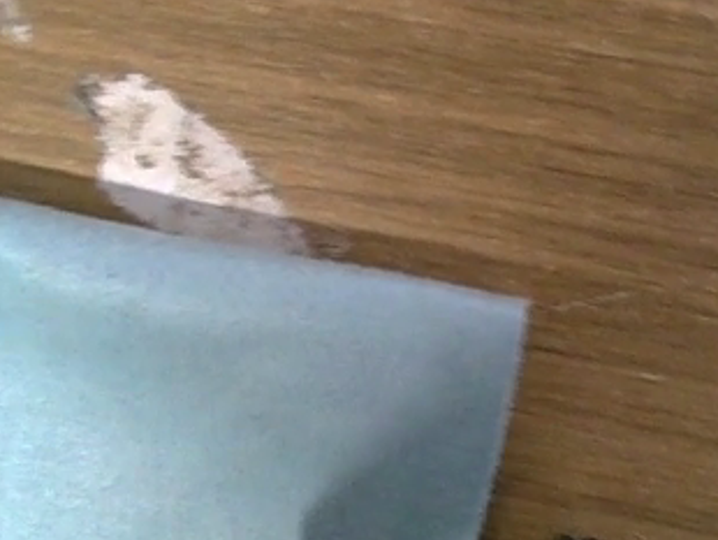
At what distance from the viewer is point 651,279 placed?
8.5 cm

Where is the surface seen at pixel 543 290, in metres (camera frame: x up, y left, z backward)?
(-0.002, -0.018, -0.088)

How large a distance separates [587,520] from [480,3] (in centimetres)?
5.3

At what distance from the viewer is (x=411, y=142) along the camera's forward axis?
3.42 inches

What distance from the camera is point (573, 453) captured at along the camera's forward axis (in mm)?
91

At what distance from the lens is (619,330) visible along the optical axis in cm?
8.7

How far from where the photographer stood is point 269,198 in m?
0.091

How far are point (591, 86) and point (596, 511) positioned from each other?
43 mm

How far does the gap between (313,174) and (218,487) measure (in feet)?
0.114

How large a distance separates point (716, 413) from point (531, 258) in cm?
2.4

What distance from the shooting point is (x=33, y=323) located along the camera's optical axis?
97mm

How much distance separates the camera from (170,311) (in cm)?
9.4

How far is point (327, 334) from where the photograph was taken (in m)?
0.092

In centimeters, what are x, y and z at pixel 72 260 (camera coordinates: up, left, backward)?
(0.1, 2.9, -9.5)
